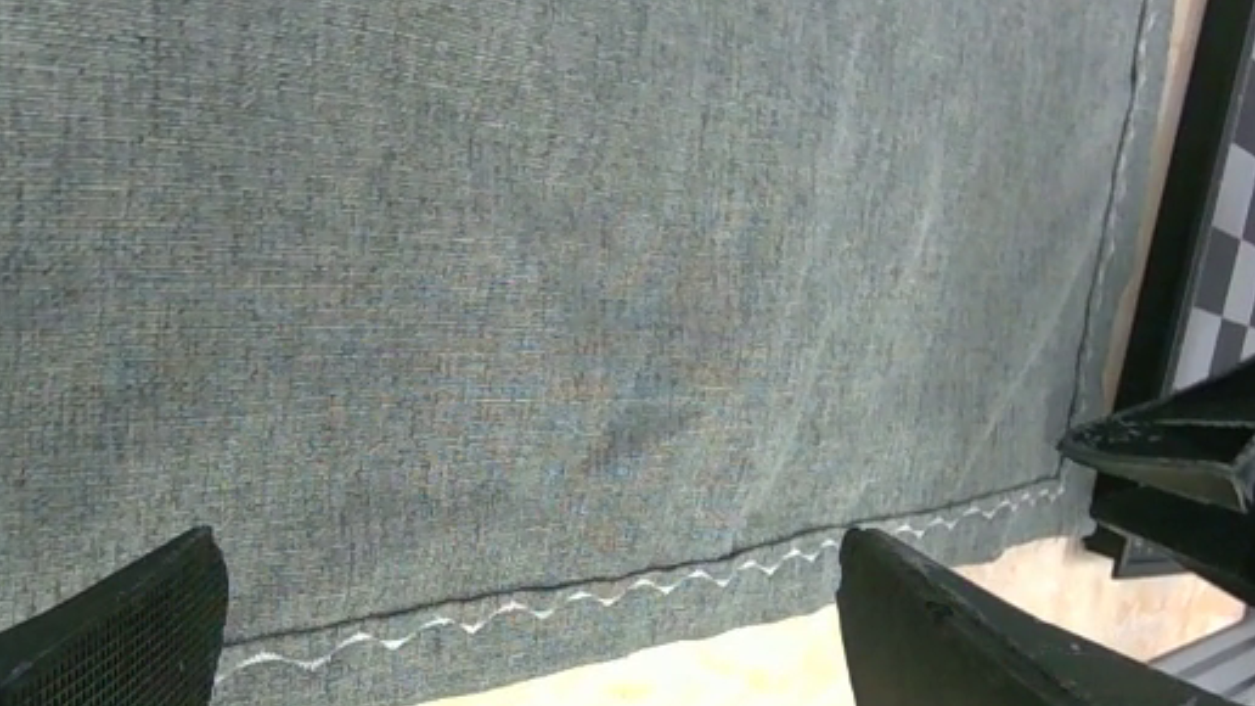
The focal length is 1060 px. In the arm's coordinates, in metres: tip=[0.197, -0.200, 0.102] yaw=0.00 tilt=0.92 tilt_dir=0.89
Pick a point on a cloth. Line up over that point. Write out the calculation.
Cloth: at (475, 215)
Going straight down, the gripper lands at: (258, 447)
Error right in the picture ≈ 0.054 m
Error up in the picture ≈ 0.047 m
Picture right, in the arm's axes = (cos(yaw), sin(yaw)) = (cos(0.00), sin(0.00)) = (1.000, 0.000)
Picture up, in the arm's axes = (-sin(yaw), cos(yaw)) = (0.000, 1.000)
Move = error right × picture right + error up × picture up = 0.054 × (1.000, 0.000) + 0.047 × (0.000, 1.000) = (0.054, 0.047) m
Goal = tip + move = (0.197, -0.200) + (0.054, 0.047) = (0.251, -0.153) m
Distance to move = √(0.054² + 0.047²) = 0.072 m
Lined up before moving (within 0.02 m)? 0.072 ≥ 0.02, so no
